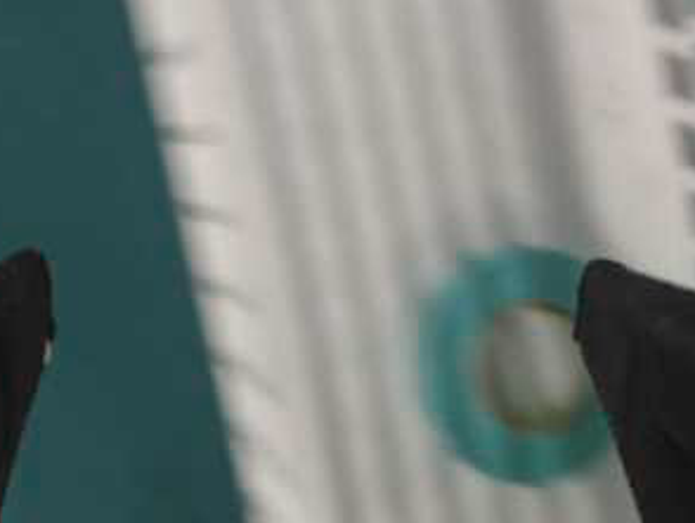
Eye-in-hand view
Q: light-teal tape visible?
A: Yes
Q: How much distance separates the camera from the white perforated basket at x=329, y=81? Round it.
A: 34 cm
